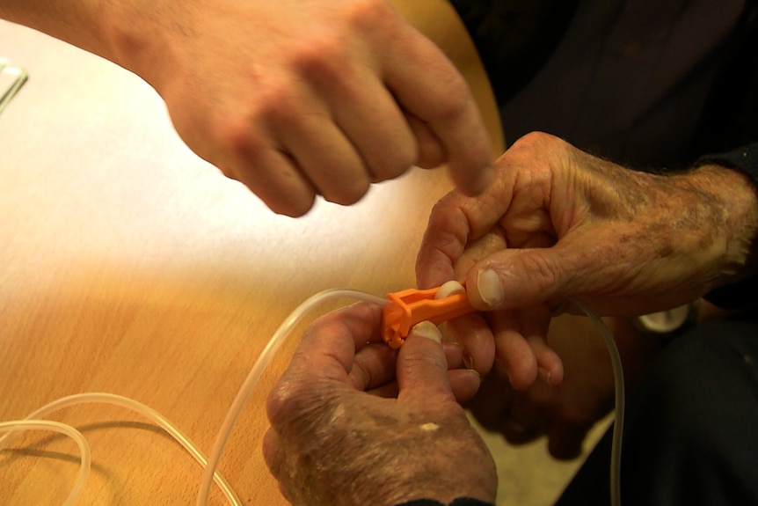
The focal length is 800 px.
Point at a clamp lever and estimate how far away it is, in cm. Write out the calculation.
Position in the image: (421, 310)
Edges: (382, 325), (465, 293)
Size in pixels = sqrt((465 - 382)**2 + (325 - 293)**2) = 89 px
True size ~ 4.0 cm
Depth = focal length * true size / size in pixels = 800 * 4.0 / 89 = 36.0 cm
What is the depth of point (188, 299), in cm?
40.3
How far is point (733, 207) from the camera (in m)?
0.430
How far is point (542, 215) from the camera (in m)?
0.422
